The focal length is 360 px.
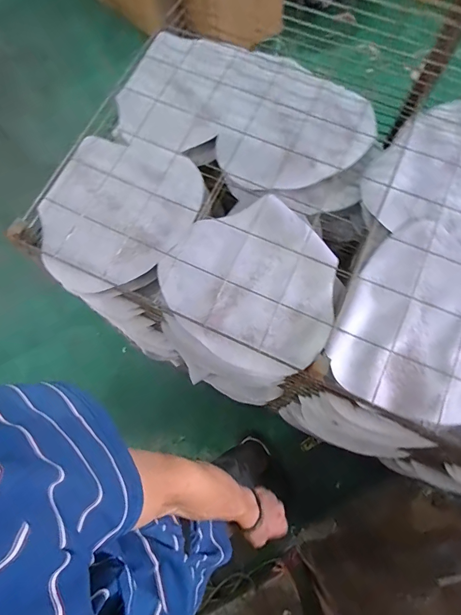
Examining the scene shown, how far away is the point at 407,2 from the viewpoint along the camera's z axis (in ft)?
2.230

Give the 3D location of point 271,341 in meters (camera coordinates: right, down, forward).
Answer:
(0.070, 0.058, 0.621)

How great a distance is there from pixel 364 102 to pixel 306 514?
129.7 centimetres

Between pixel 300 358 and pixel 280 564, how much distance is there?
0.915 m

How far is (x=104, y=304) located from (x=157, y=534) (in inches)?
16.98

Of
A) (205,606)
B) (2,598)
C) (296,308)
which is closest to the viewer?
(2,598)

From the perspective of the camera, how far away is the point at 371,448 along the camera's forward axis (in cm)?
88.5

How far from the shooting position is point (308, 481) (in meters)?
1.302

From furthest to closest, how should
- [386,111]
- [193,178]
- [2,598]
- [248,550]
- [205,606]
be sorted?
[248,550] > [205,606] > [386,111] > [193,178] > [2,598]

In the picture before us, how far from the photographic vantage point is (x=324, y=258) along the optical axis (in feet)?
2.090

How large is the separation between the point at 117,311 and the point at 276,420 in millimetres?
834

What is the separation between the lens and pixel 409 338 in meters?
0.603

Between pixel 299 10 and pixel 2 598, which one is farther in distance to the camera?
pixel 299 10

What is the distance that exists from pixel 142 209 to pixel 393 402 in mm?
566

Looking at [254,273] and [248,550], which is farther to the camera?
[248,550]

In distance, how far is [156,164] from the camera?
704mm

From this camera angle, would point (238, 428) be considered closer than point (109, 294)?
No

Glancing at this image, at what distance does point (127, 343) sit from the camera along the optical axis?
154.3 cm

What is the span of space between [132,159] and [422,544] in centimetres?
114.1

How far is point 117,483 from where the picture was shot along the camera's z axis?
29.2 cm

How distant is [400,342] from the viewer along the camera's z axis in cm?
60.1

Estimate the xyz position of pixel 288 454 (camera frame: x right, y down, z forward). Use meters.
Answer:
(0.215, 0.547, 1.349)

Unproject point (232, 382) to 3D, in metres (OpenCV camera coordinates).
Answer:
(0.006, 0.175, 0.844)
